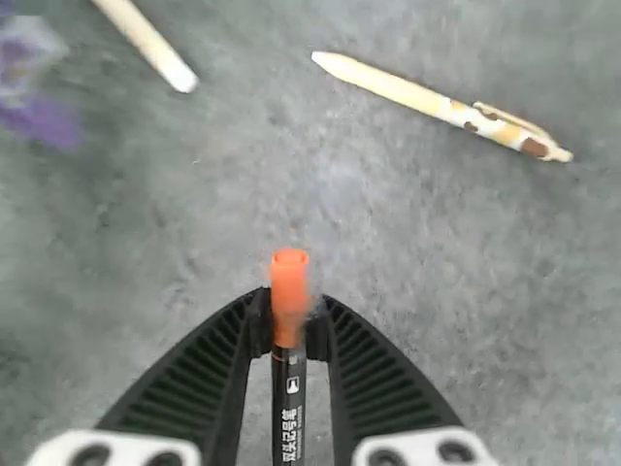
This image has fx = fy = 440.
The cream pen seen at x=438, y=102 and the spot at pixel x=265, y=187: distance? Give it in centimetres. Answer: About 10 cm.
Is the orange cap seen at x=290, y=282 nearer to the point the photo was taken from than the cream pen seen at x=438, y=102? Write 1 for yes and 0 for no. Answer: 1
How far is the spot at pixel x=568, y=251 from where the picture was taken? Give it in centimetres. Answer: About 25 cm.
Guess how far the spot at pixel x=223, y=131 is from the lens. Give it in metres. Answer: About 0.23 m.
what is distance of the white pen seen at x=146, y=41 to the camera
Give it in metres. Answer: About 0.22 m.
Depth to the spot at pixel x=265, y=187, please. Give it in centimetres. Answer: About 24 cm.
